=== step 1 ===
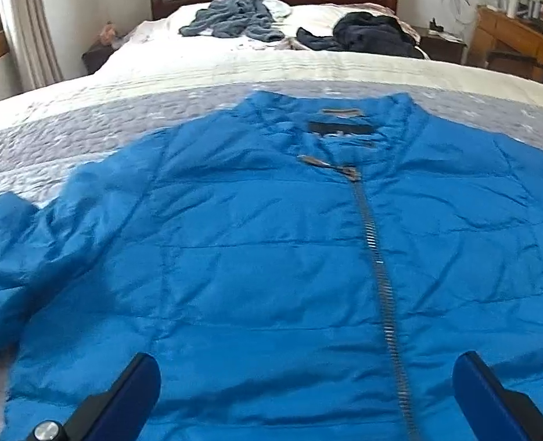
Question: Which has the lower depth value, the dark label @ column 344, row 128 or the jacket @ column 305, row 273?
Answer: The jacket.

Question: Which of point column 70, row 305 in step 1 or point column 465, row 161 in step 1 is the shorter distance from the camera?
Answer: Point column 70, row 305 in step 1.

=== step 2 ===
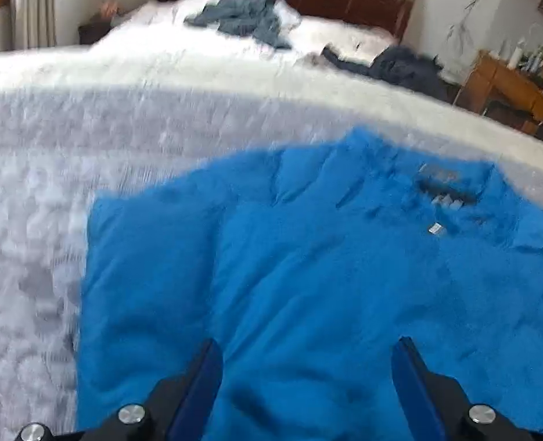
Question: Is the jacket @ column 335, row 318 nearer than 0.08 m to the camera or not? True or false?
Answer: False.

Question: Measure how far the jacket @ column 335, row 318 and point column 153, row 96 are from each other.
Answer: 0.339 m.

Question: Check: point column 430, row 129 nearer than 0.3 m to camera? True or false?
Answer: False.

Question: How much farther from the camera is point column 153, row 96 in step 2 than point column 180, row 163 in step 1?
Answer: 0.076 m.

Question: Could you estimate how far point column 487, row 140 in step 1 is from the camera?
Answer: 0.321 m.

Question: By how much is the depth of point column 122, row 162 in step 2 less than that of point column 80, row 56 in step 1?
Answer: 1.903 m.

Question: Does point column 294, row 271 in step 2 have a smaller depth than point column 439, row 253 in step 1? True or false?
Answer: True.

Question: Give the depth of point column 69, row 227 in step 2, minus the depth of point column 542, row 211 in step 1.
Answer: -0.034 m.

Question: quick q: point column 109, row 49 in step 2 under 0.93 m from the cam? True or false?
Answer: False.

